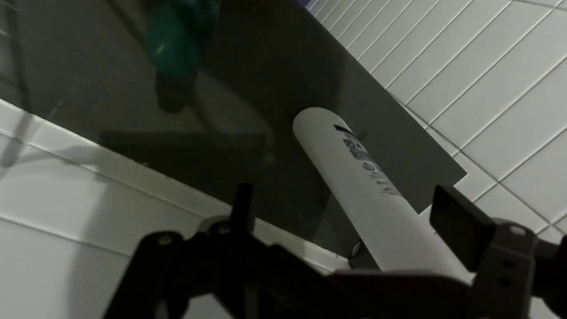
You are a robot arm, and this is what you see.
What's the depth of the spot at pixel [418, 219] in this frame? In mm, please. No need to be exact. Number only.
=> 226
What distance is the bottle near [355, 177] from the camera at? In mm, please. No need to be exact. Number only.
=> 258
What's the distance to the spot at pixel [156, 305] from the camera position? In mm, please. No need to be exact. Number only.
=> 79
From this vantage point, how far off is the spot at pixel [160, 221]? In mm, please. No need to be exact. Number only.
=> 300
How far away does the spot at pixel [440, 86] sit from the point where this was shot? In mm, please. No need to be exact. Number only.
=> 559
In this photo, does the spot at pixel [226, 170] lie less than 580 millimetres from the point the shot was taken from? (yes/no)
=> Yes.
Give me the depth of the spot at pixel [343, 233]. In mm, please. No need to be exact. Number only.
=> 480
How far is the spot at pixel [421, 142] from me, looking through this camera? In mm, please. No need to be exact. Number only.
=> 416
